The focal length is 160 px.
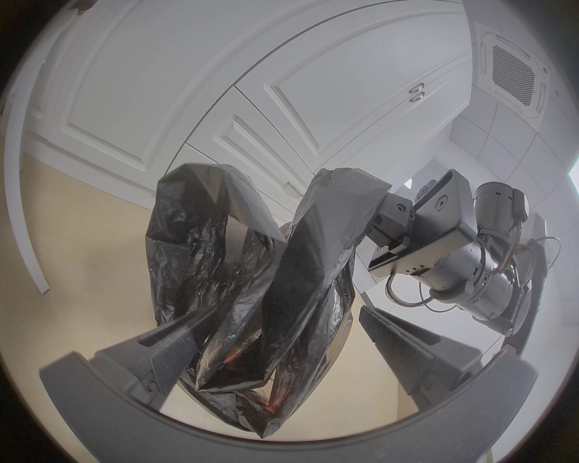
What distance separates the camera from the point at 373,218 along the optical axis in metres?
0.089

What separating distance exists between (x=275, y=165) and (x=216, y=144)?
19.7 cm

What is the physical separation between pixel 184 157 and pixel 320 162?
44.8 cm

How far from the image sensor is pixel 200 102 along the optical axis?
262 millimetres

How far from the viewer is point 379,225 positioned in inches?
4.17

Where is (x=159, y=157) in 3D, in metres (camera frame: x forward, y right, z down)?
(0.309, -0.337, -0.193)

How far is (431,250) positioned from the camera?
7.6 cm

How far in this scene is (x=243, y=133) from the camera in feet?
1.206

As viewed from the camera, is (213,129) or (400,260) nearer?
(400,260)

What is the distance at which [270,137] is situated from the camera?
0.406 metres

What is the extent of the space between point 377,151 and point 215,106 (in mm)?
666

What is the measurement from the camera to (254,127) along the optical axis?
0.367 metres

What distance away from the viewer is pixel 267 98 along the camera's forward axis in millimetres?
317

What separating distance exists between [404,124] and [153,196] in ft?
3.392

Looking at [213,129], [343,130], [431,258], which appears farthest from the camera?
[343,130]

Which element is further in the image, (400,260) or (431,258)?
(400,260)

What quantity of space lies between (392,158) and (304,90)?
2.023 ft

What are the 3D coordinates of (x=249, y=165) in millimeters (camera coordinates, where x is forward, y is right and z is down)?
(451, -123, -203)

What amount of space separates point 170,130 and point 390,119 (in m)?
0.765

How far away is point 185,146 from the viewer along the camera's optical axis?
0.325 metres

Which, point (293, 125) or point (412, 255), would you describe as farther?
point (293, 125)

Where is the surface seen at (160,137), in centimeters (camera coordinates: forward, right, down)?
(27.5, -31.5, -22.9)

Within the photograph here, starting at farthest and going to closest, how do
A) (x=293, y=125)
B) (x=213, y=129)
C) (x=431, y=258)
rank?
1. (x=293, y=125)
2. (x=213, y=129)
3. (x=431, y=258)
